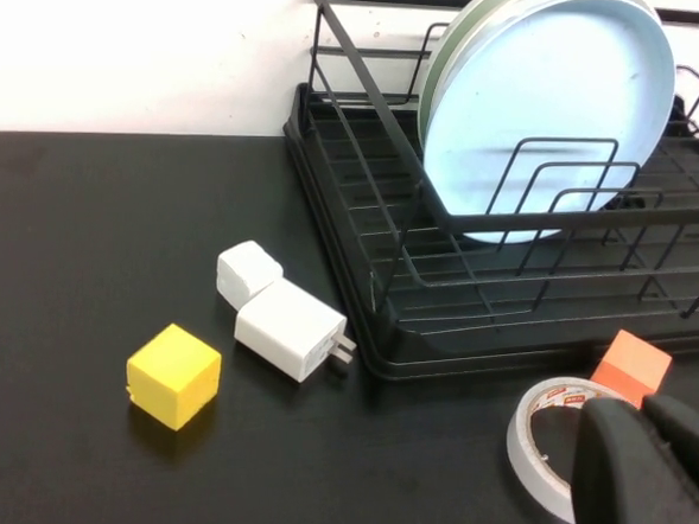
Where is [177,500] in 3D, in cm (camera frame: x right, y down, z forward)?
(-9.1, 12.7, 38.2)

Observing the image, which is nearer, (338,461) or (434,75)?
(338,461)

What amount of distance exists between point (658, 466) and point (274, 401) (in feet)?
1.22

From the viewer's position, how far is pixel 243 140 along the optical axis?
26.25 inches

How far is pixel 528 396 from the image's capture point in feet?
1.49

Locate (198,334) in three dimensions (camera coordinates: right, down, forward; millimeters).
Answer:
(-100, 48, 474)

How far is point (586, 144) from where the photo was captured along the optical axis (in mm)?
579

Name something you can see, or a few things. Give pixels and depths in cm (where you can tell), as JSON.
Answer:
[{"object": "black wire rack", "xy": [477, 355]}, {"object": "light blue plate", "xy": [550, 104], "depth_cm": 55.8}]

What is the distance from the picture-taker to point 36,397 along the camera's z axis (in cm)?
41.7

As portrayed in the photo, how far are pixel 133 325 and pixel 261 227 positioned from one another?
5.62 inches

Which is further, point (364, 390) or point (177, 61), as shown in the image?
point (177, 61)

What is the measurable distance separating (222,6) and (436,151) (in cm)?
22.2

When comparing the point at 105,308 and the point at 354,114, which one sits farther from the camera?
the point at 354,114

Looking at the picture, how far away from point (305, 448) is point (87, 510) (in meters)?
0.12

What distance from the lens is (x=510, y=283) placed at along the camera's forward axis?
55.7 cm

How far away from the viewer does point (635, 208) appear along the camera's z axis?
66.0cm

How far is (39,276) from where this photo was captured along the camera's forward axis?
49.0 cm

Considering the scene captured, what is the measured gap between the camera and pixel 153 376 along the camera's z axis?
1.317 ft
